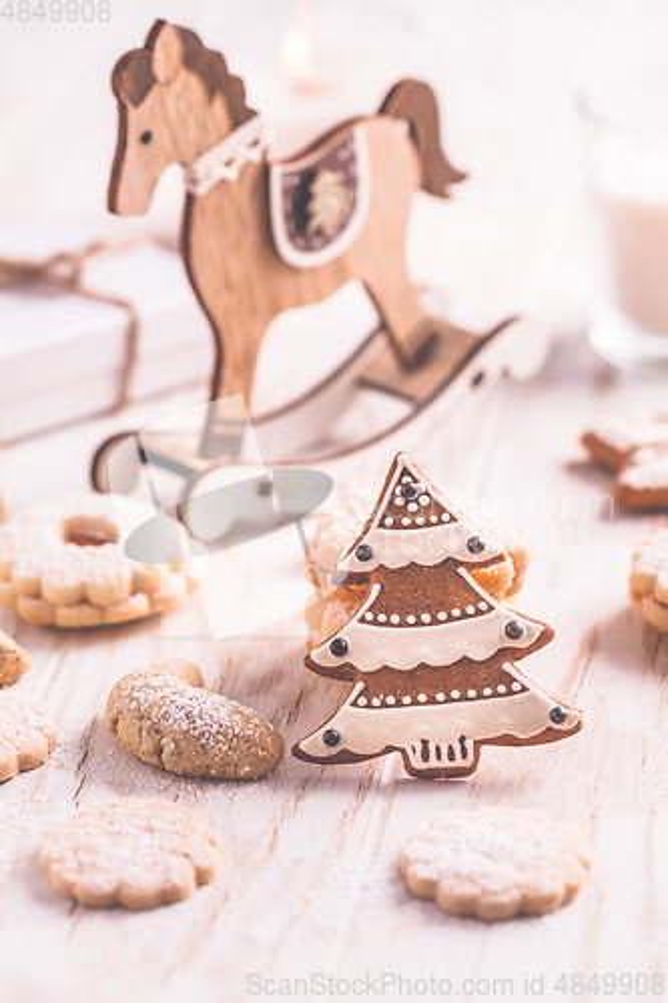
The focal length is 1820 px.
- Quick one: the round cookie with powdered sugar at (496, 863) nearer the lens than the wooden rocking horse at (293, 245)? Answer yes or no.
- yes
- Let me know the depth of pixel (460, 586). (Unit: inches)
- 18.4 inches
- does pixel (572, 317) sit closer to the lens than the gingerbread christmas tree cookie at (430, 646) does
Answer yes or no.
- no
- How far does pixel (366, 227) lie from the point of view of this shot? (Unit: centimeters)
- 60.3 centimeters
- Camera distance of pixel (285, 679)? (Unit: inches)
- 20.2 inches
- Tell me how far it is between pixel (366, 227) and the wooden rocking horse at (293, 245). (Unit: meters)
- 0.034 meters
